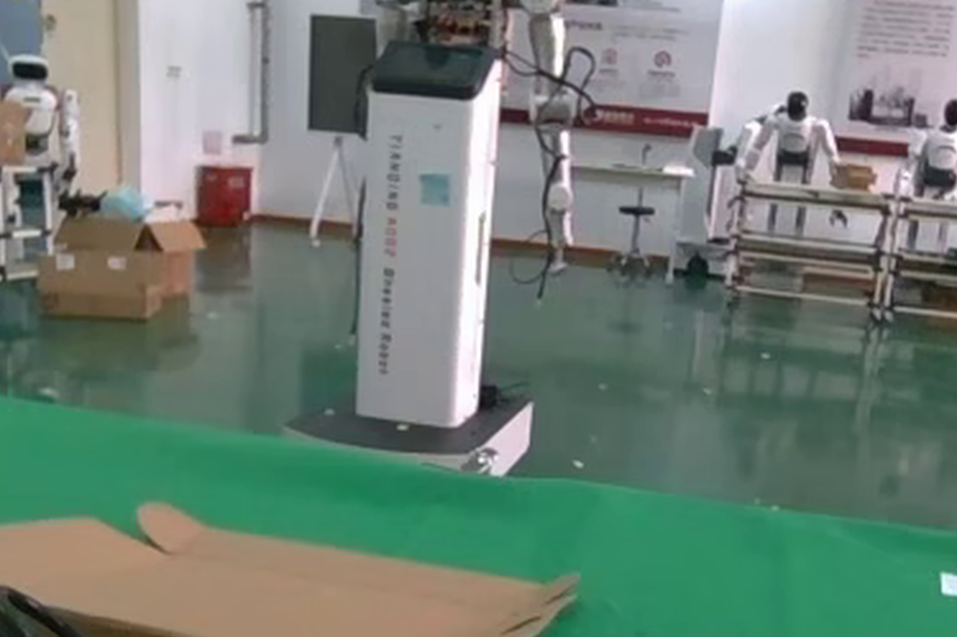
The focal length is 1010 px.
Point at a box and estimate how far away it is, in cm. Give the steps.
Position in the image: (116, 269)
Opposite edges: (39, 266), (190, 271)
Span in pixels = √((190 − 39)² + (271 − 266)²) = 151 px
Actual span ≈ 71.3 cm
Depth = focal length × actual span / span in pixels = 1010 × 71.3 / 151 = 476.9 cm
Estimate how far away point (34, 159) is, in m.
4.830
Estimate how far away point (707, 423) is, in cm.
383.3
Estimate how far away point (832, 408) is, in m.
4.155
